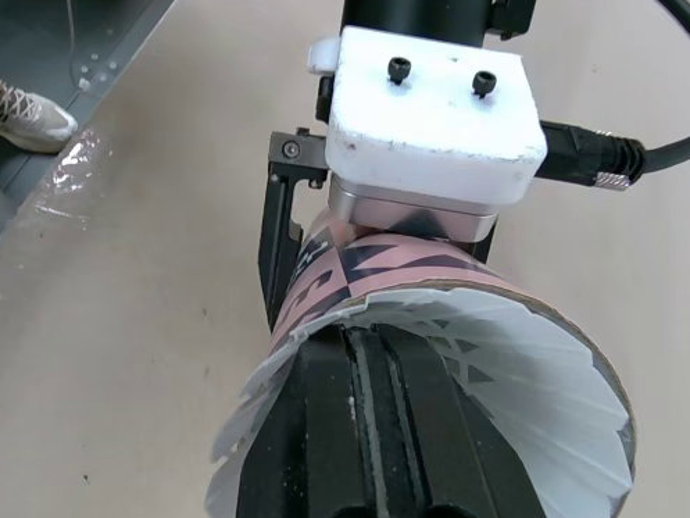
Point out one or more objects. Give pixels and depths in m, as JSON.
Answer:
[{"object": "white feathered shuttlecock", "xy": [535, 411], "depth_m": 0.104}]

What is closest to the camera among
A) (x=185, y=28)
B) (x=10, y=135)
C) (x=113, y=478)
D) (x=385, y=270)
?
(x=385, y=270)

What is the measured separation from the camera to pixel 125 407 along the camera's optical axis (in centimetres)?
20.2

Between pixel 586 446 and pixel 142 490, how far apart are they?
15.9cm

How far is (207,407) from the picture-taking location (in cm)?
21.2

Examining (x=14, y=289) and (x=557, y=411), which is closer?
(x=557, y=411)

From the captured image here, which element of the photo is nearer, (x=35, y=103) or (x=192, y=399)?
(x=192, y=399)

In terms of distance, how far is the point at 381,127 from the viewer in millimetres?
107

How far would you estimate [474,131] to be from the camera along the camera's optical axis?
0.111 m

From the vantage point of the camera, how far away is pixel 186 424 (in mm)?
207

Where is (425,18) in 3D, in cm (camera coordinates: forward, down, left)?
(15.4, -6.7, -2.2)

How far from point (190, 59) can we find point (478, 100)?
0.718 feet

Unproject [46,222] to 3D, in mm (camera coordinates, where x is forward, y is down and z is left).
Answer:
(226, -16, 129)

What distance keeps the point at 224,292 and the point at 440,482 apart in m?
0.190

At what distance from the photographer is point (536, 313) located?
0.299 ft

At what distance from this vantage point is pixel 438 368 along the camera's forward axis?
75 mm

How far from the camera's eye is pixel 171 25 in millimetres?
296

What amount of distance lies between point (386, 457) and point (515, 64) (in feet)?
0.334
